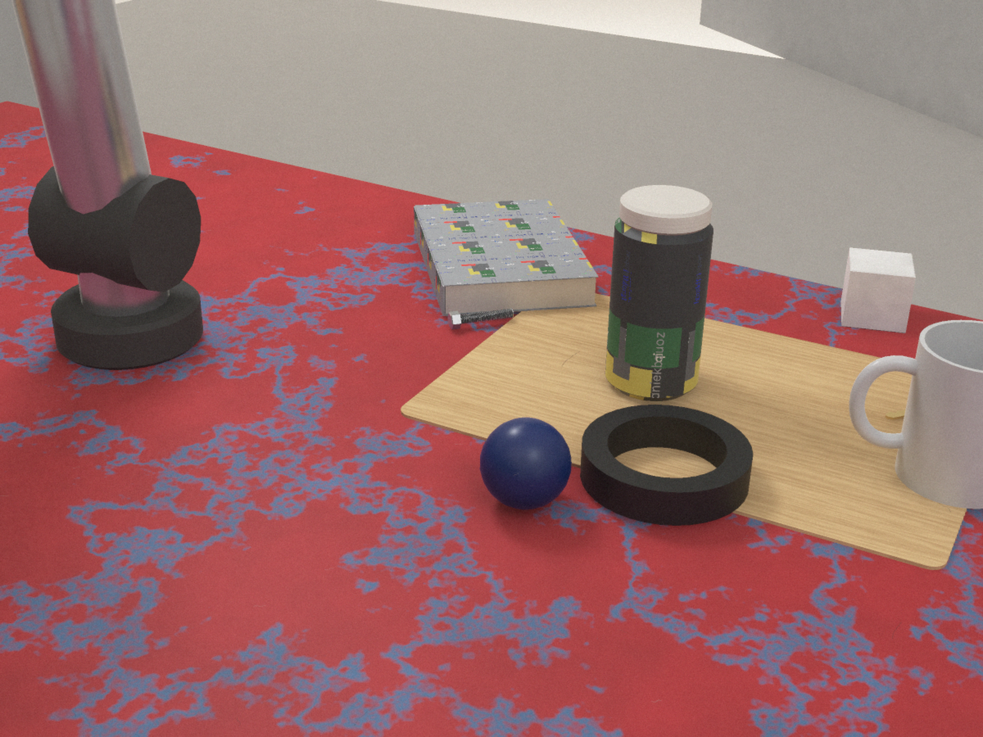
At what distance from the camera does the mug at (935, 413) appear? Roughly is fine.
Maybe 77 cm.
Given point (5, 104) and point (795, 283), return the one farther from the camera.
Point (5, 104) is deeper.
Can you tell how far the block at (877, 290) is from the camera? Roughly is fine.
Close to 100 cm.
